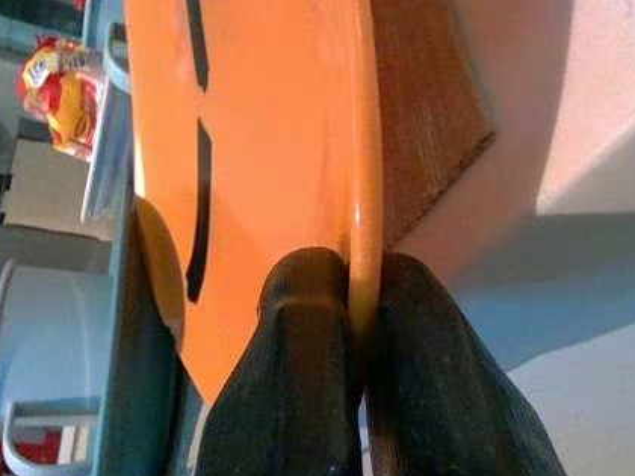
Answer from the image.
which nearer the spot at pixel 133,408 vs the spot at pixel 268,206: The spot at pixel 268,206
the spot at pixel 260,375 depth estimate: 6.8cm
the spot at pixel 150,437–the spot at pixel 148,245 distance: 8.6cm
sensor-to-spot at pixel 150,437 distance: 27.2cm
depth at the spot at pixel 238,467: 6.2cm
